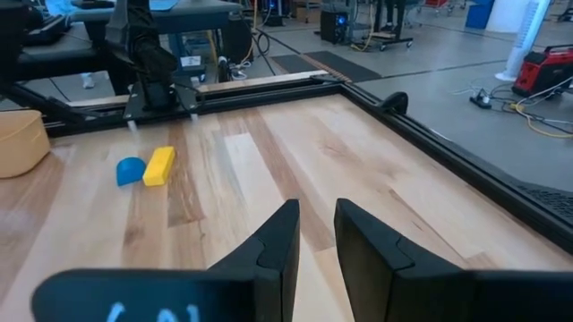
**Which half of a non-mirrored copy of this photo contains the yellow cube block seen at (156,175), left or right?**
left

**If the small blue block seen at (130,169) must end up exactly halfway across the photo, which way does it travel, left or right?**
right

